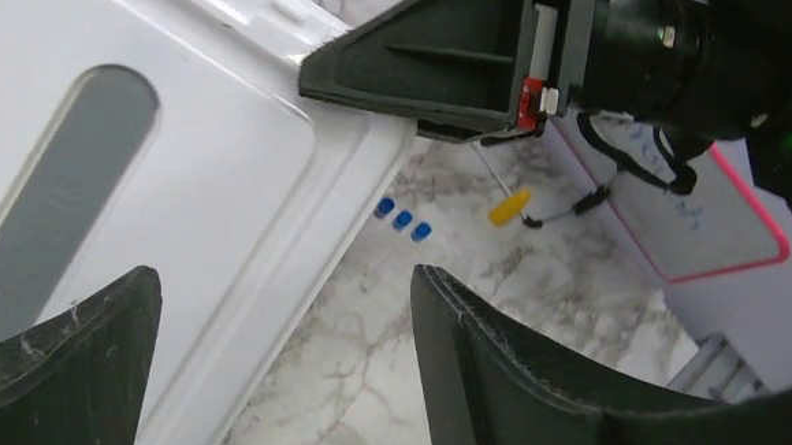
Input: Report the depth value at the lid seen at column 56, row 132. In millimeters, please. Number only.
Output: 236
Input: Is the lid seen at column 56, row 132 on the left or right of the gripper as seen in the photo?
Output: left
